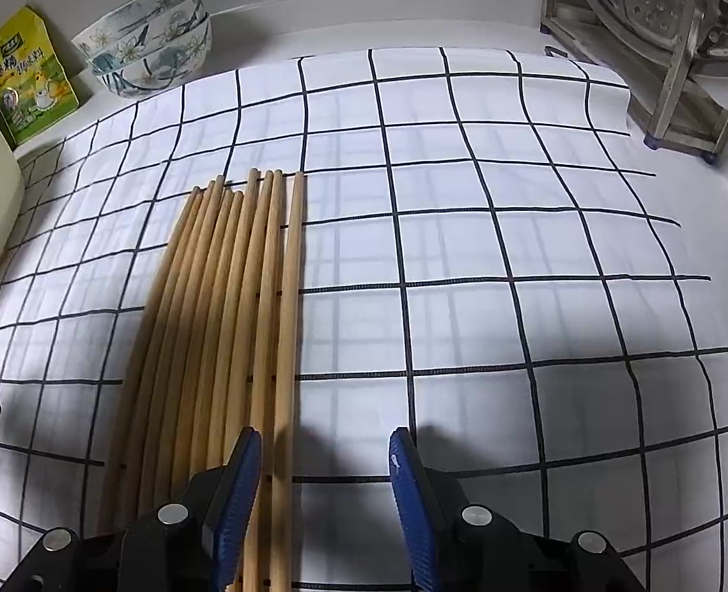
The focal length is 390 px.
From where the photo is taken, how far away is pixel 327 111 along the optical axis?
0.772 ft

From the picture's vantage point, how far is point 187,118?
0.248 metres

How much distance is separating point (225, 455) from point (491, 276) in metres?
0.128

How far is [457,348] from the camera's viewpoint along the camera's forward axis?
0.483 ft

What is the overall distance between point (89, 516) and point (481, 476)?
0.162 meters

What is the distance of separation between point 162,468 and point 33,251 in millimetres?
210

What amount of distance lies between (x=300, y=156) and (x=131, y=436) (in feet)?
0.562

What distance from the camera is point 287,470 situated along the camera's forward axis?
0.413 feet

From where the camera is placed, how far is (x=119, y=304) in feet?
0.572

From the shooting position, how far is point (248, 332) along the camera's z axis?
156mm

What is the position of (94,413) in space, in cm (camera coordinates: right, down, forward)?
(-12.3, 5.1, 14.3)

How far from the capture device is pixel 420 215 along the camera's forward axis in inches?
7.21

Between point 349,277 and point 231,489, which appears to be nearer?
point 231,489

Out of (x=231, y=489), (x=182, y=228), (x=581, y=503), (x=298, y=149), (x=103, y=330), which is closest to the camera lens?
(x=231, y=489)

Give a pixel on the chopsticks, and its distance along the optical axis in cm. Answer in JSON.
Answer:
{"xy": [220, 324], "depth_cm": 15.9}

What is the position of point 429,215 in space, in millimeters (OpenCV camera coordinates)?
(31, -39, 183)

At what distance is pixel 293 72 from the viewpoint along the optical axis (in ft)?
0.770

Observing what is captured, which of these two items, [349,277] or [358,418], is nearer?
[358,418]
